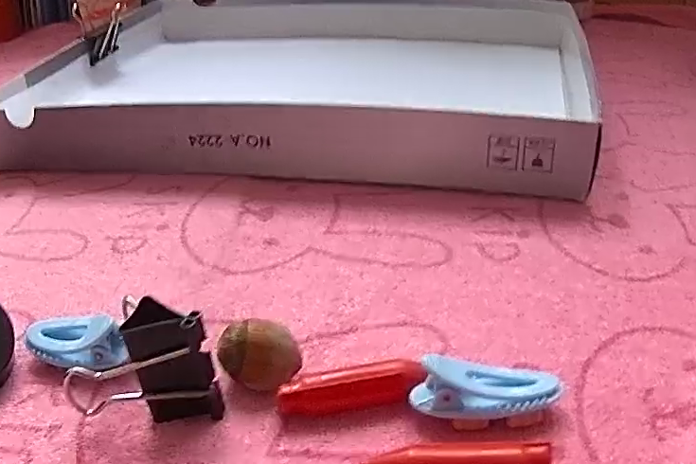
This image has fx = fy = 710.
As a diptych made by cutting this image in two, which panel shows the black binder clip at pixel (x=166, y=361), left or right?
left
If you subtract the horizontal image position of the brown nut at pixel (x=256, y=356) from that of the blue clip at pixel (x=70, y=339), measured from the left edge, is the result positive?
no
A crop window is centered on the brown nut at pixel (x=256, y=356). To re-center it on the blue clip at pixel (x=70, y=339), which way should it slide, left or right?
left
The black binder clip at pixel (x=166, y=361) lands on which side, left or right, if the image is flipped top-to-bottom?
left
